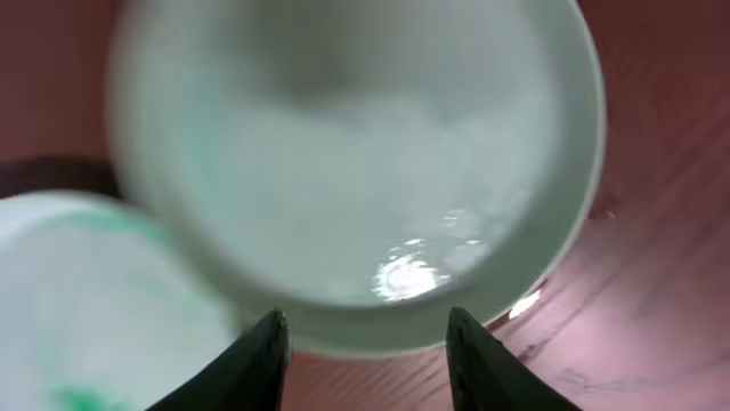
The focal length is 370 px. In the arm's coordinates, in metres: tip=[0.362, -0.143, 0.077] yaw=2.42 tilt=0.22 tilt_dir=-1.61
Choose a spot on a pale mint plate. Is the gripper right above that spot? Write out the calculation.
Pale mint plate: at (365, 148)
Spot straight below the gripper: (387, 233)
Error right in the picture ≈ -0.010 m
Error up in the picture ≈ 0.040 m
Picture right, in the arm's axes = (cos(yaw), sin(yaw)) = (cos(2.42), sin(2.42)) = (-0.751, 0.661)
Picture up, in the arm's axes = (-sin(yaw), cos(yaw)) = (-0.661, -0.751)
Move = error right * picture right + error up * picture up = -0.010 * (-0.751, 0.661) + 0.040 * (-0.661, -0.751) = (-0.019, -0.037) m
New position = tip + move = (0.362, -0.143) + (-0.019, -0.037) = (0.343, -0.180) m
Distance to move = sqrt((-0.019)^2 + (-0.037)^2) = 0.042 m
Lined up (within 0.02 m)? 0.042 >= 0.02, so no
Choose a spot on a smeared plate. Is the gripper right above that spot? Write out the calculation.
Smeared plate: at (69, 308)
Spot straight below the gripper: (387, 233)
Error right in the picture ≈ -0.177 m
Error up in the picture ≈ -0.052 m
Picture right, in the arm's axes = (cos(yaw), sin(yaw)) = (cos(2.42), sin(2.42)) = (-0.751, 0.661)
Picture up, in the arm's axes = (-sin(yaw), cos(yaw)) = (-0.661, -0.751)
Move = error right * picture right + error up * picture up = -0.177 * (-0.751, 0.661) + (-0.052) * (-0.661, -0.751) = (0.167, -0.078) m
New position = tip + move = (0.362, -0.143) + (0.167, -0.078) = (0.529, -0.221) m
Distance to move = sqrt(0.167^2 + (-0.078)^2) = 0.184 m
Lined up (within 0.02 m)? 0.184 >= 0.02, so no
